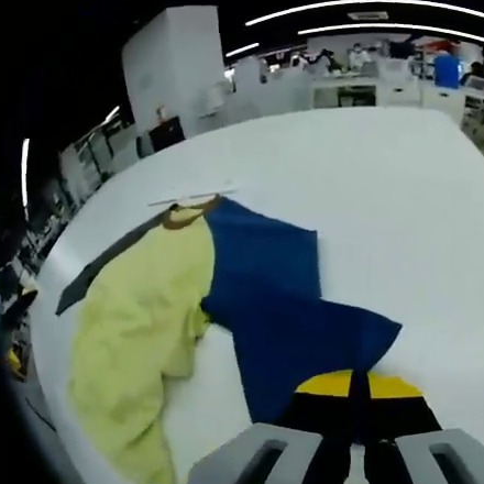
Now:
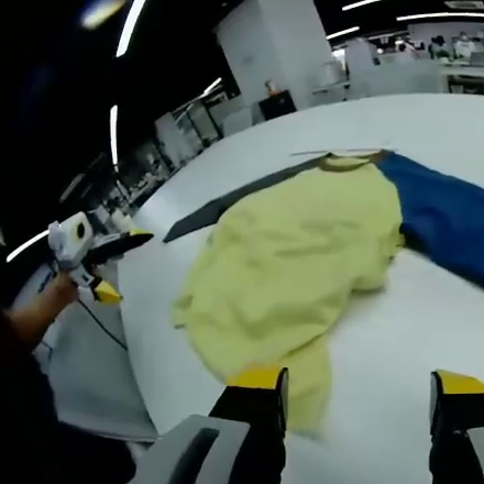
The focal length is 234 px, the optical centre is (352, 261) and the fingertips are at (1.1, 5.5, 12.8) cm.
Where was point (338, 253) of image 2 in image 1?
[156, 336]
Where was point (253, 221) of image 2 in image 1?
[107, 296]
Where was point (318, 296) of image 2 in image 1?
[141, 386]
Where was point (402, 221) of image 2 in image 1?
[207, 293]
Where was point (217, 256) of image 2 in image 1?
[84, 337]
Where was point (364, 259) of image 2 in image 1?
[172, 343]
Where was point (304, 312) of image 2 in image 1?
[137, 401]
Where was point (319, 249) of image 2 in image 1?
[146, 330]
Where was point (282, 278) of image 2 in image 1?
[124, 364]
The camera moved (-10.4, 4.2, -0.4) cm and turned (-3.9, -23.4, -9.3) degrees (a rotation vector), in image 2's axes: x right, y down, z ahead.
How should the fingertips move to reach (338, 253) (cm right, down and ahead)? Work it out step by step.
Match in image 1: (156, 336)
Lens distortion: too large to triangulate
Depth by eye ≈ 22.6 cm
Right of the camera = (x − centre x) × depth ÷ focal length = (338 − 352) × 22.6 ÷ 234 = -1.4 cm
Down from the camera = (y − centre y) × depth ÷ focal length = (253 − 261) × 22.6 ÷ 234 = -0.8 cm
Offset = (right, down, depth) − fingertips = (-1.4, -0.8, 22.6) − (1.1, 5.5, 12.8) = (-2.5, -6.3, 9.8) cm
Between the fingers? no
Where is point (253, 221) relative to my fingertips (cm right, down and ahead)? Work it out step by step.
Match in image 1: (107, 296)
Lens distortion: too large to triangulate
Depth by eye ≈ 30.9 cm
Right of the camera ≈ -14.2 cm
Down from the camera ≈ -5.7 cm
Offset = (right, down, depth) − fingertips = (-14.2, -5.7, 30.9) − (1.1, 5.5, 12.8) = (-15.3, -11.2, 18.1) cm
Between the fingers? no
